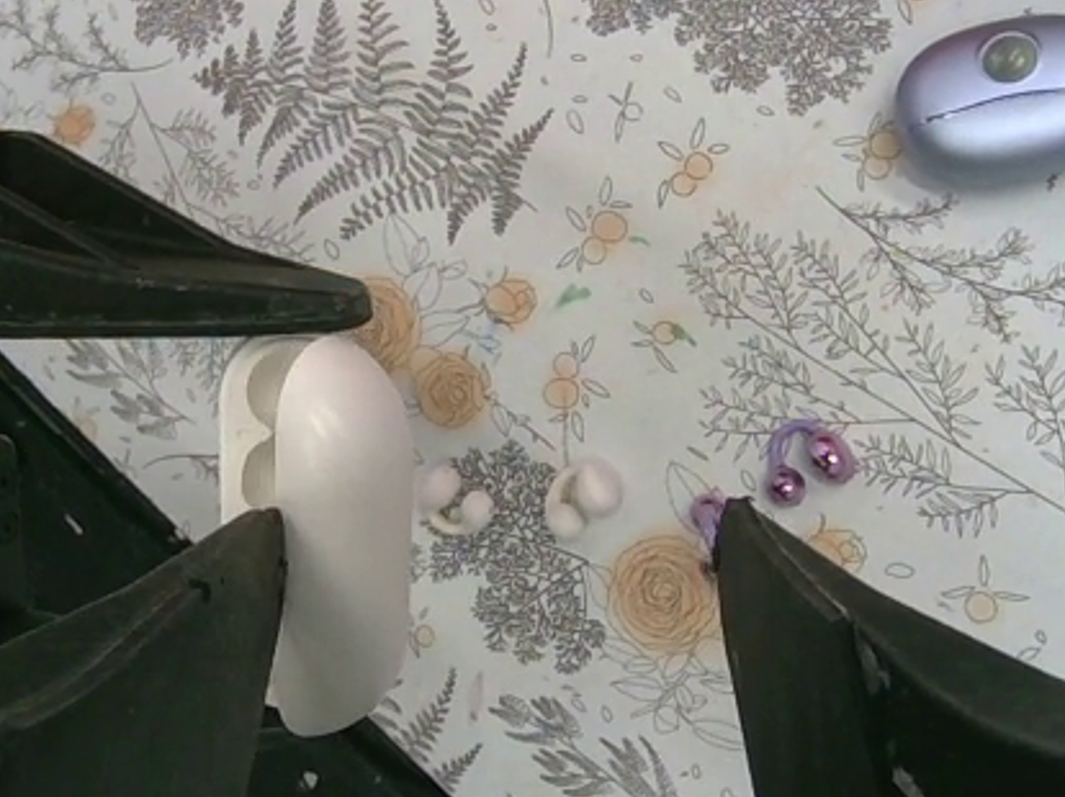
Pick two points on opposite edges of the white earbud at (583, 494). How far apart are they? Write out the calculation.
Actual span ~ 2.9 cm
Opposite edges: (545, 518), (617, 473)
Span in pixels = sqrt((617 - 545)**2 + (518 - 473)**2) = 85 px
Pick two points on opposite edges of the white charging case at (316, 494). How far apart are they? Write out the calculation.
Actual span ~ 6.8 cm
Opposite edges: (316, 338), (316, 734)
Span in pixels = 734 - 338 = 396 px
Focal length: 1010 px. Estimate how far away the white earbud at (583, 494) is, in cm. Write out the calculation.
Distance from the camera = focal length * actual span / span in pixels = 1010 * 2.9 / 85 = 34.5 cm
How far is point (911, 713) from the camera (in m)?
0.079
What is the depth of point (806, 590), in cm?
10.9
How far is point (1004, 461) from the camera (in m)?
0.310
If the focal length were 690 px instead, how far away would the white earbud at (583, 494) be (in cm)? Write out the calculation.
Distance from the camera = focal length * actual span / span in pixels = 690 * 2.9 / 85 = 23.5 cm
